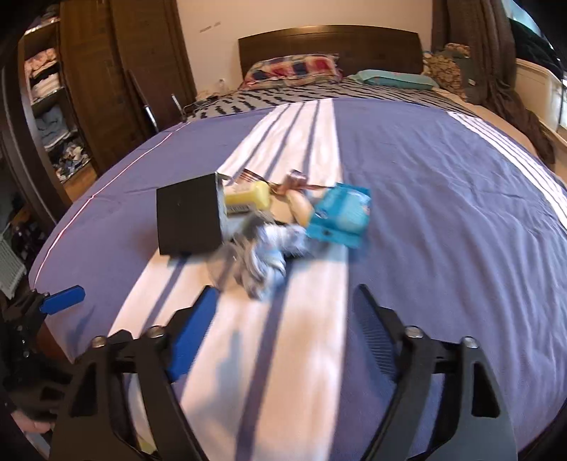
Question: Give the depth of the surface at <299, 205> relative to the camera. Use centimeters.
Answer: 20.6cm

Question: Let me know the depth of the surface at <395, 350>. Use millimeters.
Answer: 60mm

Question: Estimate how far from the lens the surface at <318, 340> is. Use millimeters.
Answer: 122mm

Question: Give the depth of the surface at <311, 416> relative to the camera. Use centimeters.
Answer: 8.9cm

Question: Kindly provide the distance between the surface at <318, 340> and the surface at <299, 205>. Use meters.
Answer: 0.125m

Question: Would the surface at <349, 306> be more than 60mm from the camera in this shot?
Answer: yes

